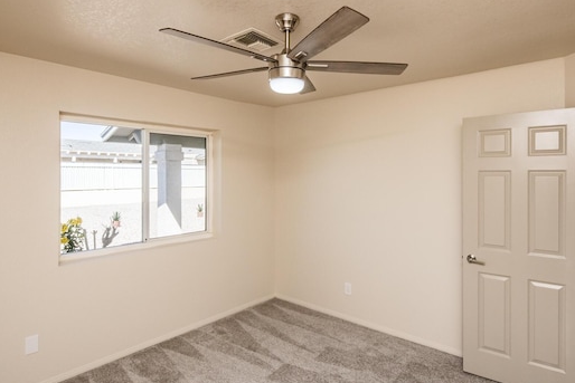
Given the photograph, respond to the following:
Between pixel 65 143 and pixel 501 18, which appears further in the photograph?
pixel 65 143

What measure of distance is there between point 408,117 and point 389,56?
0.96 meters

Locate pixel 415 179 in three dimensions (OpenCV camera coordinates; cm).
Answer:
(124, -12, 341)

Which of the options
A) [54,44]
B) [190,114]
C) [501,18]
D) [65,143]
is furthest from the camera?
[190,114]

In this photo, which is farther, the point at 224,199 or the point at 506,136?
the point at 224,199

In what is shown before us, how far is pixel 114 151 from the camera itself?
3389mm

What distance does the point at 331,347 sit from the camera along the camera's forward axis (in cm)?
327

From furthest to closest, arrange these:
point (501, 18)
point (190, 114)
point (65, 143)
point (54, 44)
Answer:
1. point (190, 114)
2. point (65, 143)
3. point (54, 44)
4. point (501, 18)

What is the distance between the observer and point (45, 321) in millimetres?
2760

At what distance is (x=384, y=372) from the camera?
2.83m

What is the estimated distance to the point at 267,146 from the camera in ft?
15.1

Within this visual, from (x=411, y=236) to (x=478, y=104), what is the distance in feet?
4.33

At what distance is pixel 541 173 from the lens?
251 cm

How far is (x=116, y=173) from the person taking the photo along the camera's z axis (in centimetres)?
340

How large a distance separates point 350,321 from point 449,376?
1.27 metres

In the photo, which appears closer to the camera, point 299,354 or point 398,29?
point 398,29

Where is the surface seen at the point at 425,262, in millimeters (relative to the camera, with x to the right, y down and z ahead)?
(1326, 688, 3345)

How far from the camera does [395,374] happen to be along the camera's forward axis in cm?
279

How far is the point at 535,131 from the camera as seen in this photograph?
2526mm

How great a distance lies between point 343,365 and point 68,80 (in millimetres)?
3230

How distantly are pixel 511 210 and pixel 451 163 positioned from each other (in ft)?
2.33

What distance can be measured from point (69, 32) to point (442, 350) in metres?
3.80

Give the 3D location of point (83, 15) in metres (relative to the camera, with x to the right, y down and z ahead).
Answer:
(-1.12, -0.97, 2.05)
